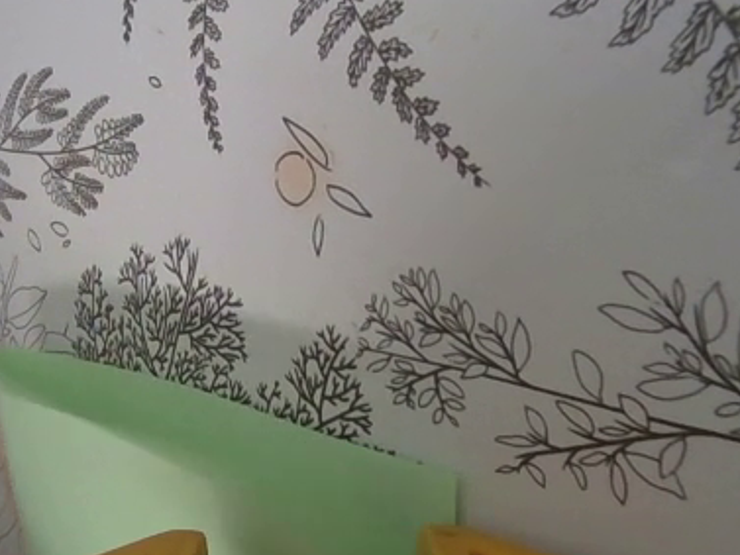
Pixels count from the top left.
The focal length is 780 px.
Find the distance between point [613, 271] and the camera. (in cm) 7.9 centimeters, roughly.
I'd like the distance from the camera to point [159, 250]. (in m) Close to 0.124 meters.
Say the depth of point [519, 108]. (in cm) I'd estimate 8.3 centimeters.
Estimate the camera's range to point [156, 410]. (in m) Roughly 0.126 meters.
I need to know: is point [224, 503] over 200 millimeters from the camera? no
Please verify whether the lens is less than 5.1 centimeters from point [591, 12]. no
